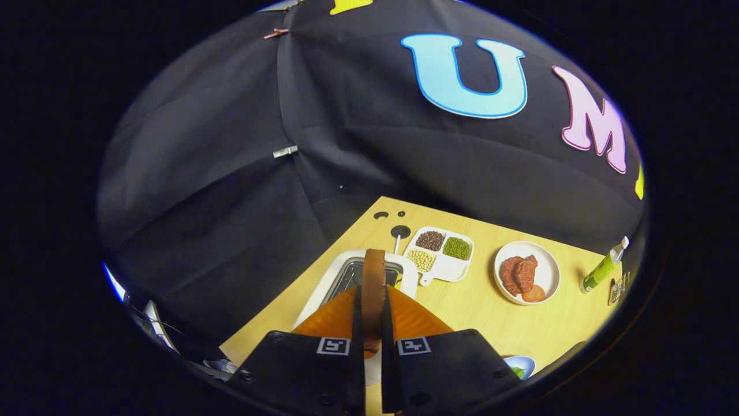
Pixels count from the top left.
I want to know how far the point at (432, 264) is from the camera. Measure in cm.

~39.9 centimetres

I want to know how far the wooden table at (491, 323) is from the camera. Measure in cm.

~25.9 centimetres

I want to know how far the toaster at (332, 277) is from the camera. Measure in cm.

~22.1 centimetres

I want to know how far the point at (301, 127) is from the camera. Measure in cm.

~59.3 centimetres

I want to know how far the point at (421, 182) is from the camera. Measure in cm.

~57.8 centimetres

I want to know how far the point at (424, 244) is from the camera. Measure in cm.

~44.8 centimetres

